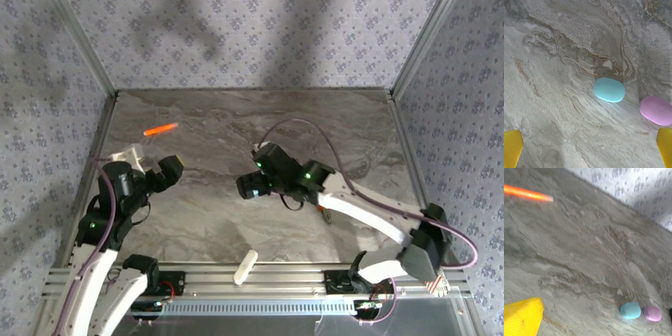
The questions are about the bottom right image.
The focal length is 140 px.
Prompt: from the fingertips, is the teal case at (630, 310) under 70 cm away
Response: yes

